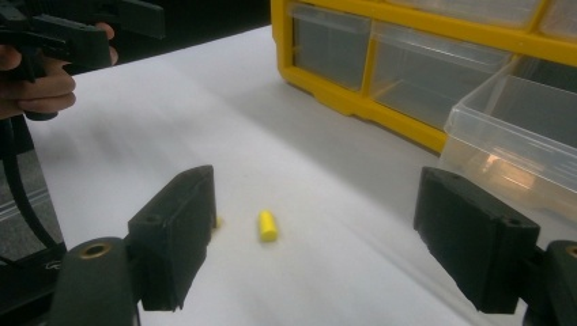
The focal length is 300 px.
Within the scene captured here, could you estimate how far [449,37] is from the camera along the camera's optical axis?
0.743 feet

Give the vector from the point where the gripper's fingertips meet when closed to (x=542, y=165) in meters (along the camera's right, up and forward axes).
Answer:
(0.105, 0.008, 0.019)

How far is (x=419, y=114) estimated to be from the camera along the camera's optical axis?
0.286 meters

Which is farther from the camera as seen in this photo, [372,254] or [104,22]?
[104,22]

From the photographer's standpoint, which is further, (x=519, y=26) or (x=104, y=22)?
(x=104, y=22)

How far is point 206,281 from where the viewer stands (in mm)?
193

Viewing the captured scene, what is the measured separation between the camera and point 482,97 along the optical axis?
0.601ft

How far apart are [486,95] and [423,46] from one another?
0.247 ft

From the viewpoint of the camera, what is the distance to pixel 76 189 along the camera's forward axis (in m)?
0.262

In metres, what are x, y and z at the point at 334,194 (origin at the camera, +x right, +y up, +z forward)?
(0.040, -0.026, 0.250)

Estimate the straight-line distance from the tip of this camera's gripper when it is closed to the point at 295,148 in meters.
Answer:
0.187

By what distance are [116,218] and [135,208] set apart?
0.050 ft

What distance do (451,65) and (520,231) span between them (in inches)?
8.68

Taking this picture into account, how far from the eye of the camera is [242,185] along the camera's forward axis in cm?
26.1

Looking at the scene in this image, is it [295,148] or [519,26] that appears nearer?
[519,26]

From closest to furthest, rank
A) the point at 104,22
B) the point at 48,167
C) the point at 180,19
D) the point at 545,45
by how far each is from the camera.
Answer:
1. the point at 545,45
2. the point at 104,22
3. the point at 48,167
4. the point at 180,19

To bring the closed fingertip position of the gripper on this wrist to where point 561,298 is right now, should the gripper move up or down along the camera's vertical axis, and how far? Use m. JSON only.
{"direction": "down", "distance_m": 0.017}

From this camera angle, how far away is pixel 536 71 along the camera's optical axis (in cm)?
20.0

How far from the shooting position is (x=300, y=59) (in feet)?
1.245

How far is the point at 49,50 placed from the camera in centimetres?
18.0

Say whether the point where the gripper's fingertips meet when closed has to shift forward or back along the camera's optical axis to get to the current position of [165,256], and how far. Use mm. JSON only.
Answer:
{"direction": "back", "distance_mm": 46}

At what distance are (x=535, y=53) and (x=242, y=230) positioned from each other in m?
0.233

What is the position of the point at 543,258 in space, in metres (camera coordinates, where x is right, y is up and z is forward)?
(0.056, -0.021, 0.064)

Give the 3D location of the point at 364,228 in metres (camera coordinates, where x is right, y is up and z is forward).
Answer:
(0.058, -0.049, 0.223)

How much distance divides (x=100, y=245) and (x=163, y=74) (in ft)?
1.405

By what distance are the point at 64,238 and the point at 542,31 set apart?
36.3 centimetres

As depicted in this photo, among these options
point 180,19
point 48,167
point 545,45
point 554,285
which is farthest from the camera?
point 180,19
